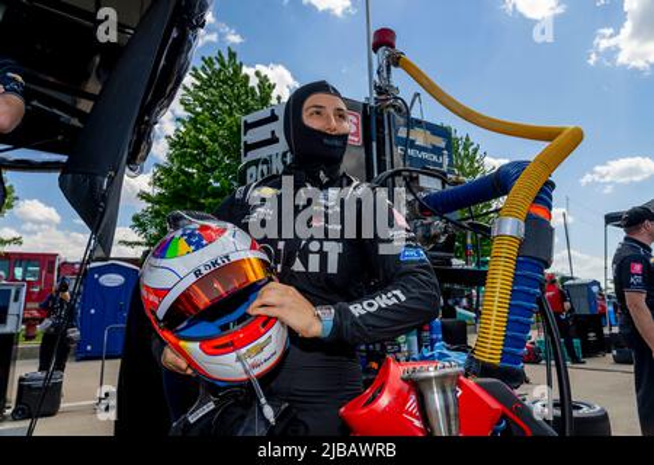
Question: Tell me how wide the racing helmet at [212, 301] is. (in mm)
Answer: 258

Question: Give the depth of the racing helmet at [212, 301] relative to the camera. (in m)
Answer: 1.084

